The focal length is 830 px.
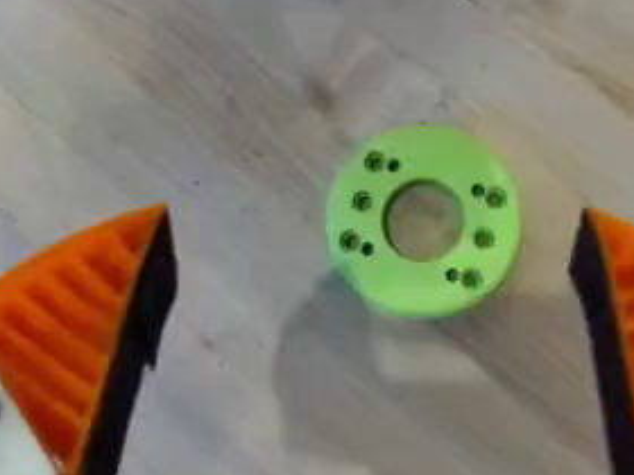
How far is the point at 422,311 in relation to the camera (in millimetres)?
372

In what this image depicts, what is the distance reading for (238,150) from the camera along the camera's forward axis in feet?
1.347

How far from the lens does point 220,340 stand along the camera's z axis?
1.322ft

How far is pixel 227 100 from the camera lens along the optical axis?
1.358ft

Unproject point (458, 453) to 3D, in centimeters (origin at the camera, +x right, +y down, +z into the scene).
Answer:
(6.5, 10.0, 38.3)

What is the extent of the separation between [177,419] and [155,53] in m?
0.183

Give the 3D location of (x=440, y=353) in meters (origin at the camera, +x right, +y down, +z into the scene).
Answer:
(0.058, 0.055, 0.388)

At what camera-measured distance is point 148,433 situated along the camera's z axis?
404 mm

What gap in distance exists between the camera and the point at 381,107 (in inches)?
15.86

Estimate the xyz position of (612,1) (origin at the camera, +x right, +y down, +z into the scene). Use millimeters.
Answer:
(144, -115, 392)

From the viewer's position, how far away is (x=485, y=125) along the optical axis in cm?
39.5

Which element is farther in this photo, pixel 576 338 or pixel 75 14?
pixel 75 14

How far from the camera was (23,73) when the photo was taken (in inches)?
16.92

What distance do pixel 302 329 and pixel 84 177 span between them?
134mm

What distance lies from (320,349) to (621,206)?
15.7 centimetres

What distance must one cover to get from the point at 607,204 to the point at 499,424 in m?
0.114

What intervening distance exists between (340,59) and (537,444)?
0.206 meters

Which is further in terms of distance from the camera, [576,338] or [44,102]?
[44,102]

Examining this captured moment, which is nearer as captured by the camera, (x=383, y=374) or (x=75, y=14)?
(x=383, y=374)

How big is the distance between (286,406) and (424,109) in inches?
6.18

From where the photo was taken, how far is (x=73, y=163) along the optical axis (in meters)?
0.422
